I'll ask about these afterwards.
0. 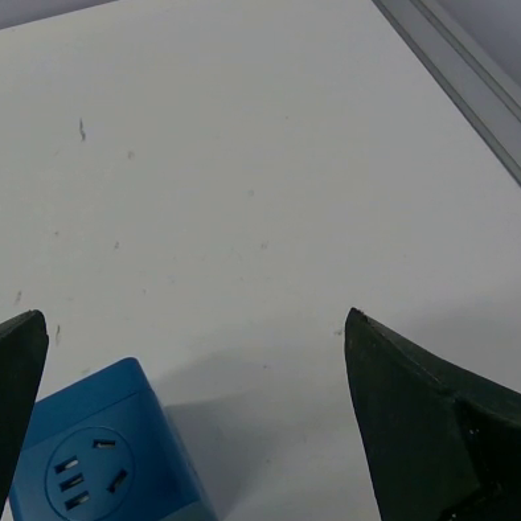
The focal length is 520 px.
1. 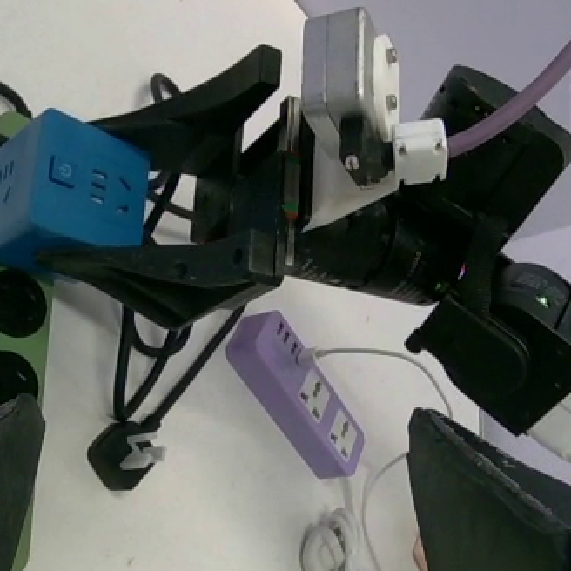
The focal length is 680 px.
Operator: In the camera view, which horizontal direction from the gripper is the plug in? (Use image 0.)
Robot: left
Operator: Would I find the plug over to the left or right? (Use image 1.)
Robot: left
